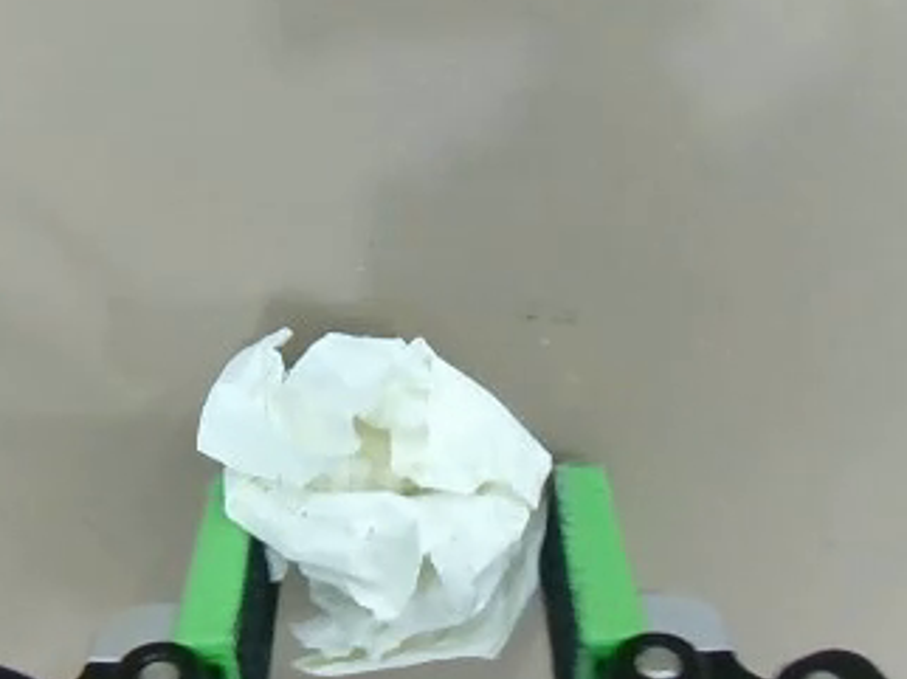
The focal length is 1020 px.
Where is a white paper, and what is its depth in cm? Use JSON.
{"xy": [376, 466], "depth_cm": 12.9}
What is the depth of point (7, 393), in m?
0.16
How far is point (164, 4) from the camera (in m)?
0.14
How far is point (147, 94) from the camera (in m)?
0.14
